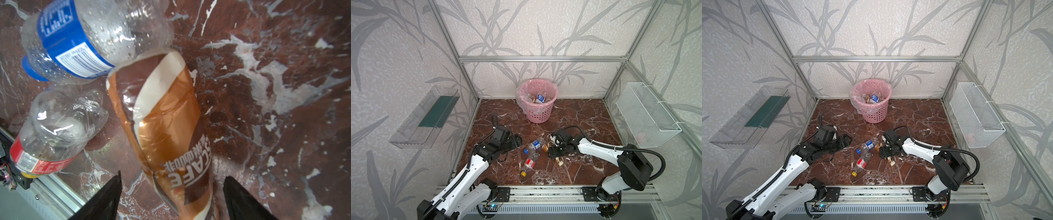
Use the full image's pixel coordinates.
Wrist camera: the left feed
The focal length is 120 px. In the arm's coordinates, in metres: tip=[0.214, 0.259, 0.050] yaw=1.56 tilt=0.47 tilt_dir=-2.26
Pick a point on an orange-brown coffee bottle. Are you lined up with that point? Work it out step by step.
Orange-brown coffee bottle: pixel (167, 123)
Where the gripper would land: (169, 181)
Offset right in the image ≈ 0.005 m
Offset up in the image ≈ 0.047 m
Image right, in the arm's axes = (cos(yaw), sin(yaw)) = (cos(1.56), sin(1.56)) = (0.011, 1.000)
Image up, in the arm's axes = (-sin(yaw), cos(yaw)) = (-1.000, 0.011)
Move = offset right * image right + offset up * image up = 0.005 * (0.011, 1.000) + 0.047 * (-1.000, 0.011) = (-0.047, 0.006) m
Target = tip + move = (0.214, 0.259) + (-0.047, 0.006) = (0.167, 0.265) m
Length of the move = sqrt((-0.047)^2 + 0.006^2) = 0.047 m
Lined up (within 0.02 m)? 0.047 >= 0.02, so no
